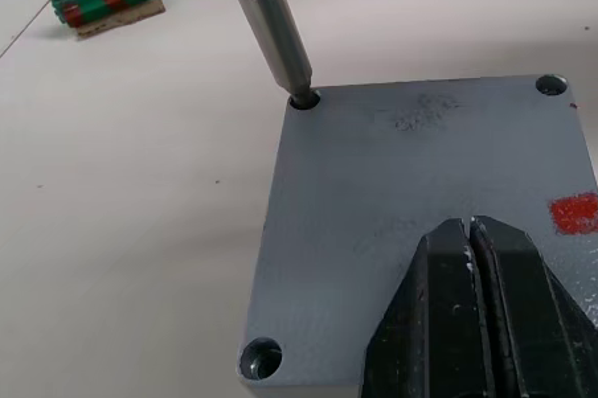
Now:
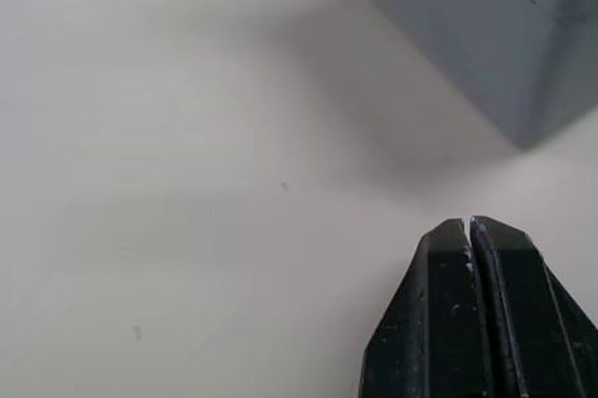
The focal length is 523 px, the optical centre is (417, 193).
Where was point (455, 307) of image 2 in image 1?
on the gripper
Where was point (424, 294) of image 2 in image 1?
on the gripper
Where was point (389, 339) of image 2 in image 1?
on the gripper
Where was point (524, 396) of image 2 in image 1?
on the gripper
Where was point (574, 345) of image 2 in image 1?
on the gripper
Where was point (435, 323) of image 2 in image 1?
on the gripper
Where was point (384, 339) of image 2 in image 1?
on the gripper
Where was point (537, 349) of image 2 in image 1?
on the gripper
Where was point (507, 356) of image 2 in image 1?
on the gripper
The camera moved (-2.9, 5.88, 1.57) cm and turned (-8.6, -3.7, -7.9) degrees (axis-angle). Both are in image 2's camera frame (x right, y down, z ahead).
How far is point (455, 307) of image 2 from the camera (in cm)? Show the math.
Same point in image 1: it moves with the camera, so can't triangulate
Depth by eye ≈ 6.7 cm
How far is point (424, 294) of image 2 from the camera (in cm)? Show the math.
Same point in image 1: it moves with the camera, so can't triangulate
Depth by eye ≈ 6.9 cm
